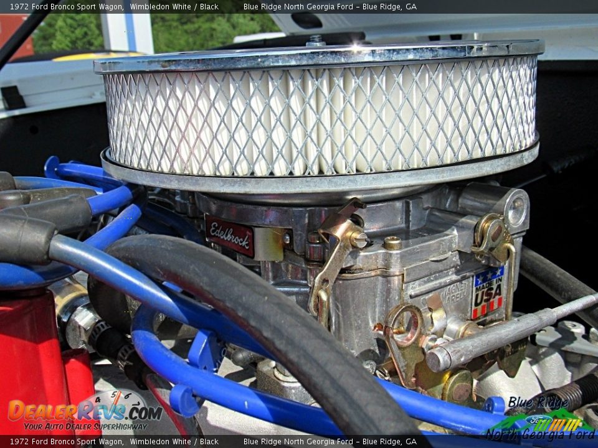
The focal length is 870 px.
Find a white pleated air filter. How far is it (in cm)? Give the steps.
Position in the image: (319, 109)
Opposite edges: (111, 118), (534, 99)
Apparent size = sqrt((534 - 111)**2 + (118 - 99)**2) = 423 px
True size ~ 23.2 cm
Distance from the camera = focal length * true size / apparent size = 870 * 23.2 / 423 = 47.7 cm
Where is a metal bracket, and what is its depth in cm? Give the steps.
Position in the image: (337, 255)
Opposite edges: (318, 321), (354, 198)
Apparent size = sqrt((354 - 318)**2 + (321 - 198)**2) = 128 px
True size ~ 7.1 cm
Distance from the camera = focal length * true size / apparent size = 870 * 7.1 / 128 = 48.3 cm
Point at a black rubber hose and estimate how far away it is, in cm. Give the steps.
Position in the image: (273, 330)
Opposite edges: (141, 235), (418, 432)
Apparent size = sqrt((418 - 141)**2 + (432 - 235)**2) = 340 px
True size ~ 15.7 cm
Distance from the camera = focal length * true size / apparent size = 870 * 15.7 / 340 = 40.2 cm
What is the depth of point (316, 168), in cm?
47.3
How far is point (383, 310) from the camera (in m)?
0.501
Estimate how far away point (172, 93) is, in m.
0.486
